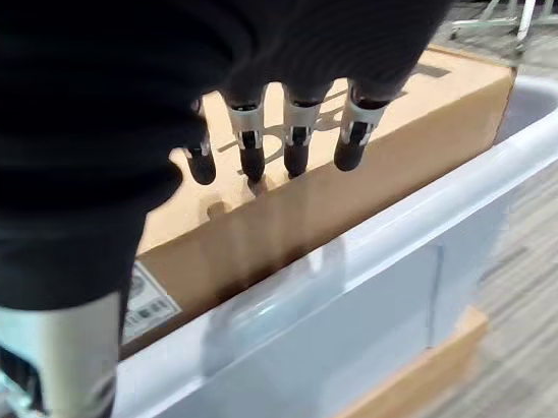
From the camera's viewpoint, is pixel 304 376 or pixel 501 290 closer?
pixel 304 376

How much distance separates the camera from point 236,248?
14.3cm

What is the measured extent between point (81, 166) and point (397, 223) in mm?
143

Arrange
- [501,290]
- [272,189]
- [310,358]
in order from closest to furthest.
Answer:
[272,189] < [310,358] < [501,290]

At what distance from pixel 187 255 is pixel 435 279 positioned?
20.8 cm

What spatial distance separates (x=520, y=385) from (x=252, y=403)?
50.1cm

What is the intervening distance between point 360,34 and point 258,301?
10.9cm

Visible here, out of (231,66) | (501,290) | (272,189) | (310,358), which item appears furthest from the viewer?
(501,290)

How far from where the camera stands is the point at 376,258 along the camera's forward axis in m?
0.16

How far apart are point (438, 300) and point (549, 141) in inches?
6.44

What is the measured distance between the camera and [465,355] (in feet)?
1.54

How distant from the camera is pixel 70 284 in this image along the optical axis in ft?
0.19

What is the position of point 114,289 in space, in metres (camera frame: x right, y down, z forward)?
(-0.036, 0.018, 0.066)

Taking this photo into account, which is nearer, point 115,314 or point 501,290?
point 115,314

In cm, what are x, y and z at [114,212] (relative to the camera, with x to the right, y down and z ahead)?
(-2.9, 0.1, 5.4)

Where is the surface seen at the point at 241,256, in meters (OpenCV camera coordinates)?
(-0.017, 0.023, 0.147)

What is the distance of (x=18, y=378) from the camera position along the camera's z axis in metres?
0.07

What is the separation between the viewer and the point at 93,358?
0.07m

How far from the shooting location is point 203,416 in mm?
184

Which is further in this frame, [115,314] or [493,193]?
[493,193]

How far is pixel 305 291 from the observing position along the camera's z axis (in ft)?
0.49

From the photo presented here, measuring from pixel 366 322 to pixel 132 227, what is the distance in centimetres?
21.1

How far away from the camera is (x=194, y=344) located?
0.440ft
